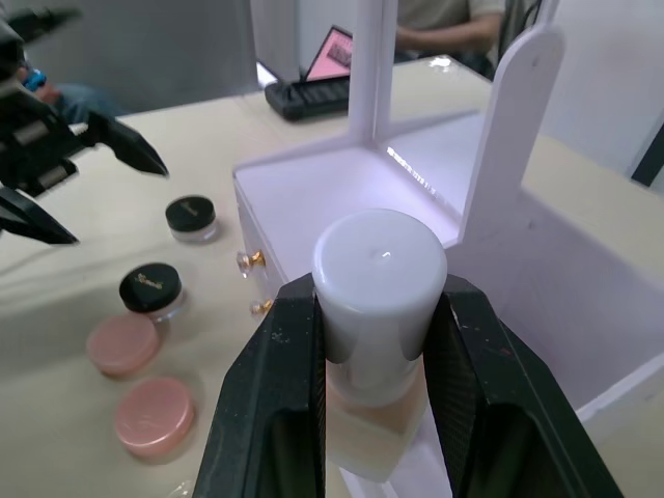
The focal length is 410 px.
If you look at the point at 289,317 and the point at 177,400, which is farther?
the point at 177,400

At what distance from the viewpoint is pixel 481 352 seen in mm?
65

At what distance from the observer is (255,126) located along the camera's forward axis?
645 millimetres

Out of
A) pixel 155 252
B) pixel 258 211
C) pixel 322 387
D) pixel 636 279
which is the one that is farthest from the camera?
pixel 155 252

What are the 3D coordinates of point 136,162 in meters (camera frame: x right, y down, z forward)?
(-0.147, -0.062, 0.302)

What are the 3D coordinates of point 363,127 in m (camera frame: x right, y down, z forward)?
(0.026, -0.104, 0.356)

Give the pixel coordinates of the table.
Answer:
[441, 88]

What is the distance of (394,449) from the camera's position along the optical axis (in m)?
0.103

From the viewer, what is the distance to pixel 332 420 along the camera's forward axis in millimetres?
100

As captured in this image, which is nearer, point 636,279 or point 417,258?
point 417,258

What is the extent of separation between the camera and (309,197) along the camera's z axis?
306mm

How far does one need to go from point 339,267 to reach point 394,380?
30 mm

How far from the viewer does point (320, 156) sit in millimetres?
351

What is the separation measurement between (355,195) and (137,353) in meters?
0.216

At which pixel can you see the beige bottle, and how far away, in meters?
(382, 280), 0.075 meters

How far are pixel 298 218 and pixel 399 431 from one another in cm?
20.2

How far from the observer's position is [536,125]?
0.681 feet

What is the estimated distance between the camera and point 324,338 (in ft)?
0.277

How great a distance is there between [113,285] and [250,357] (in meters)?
0.382
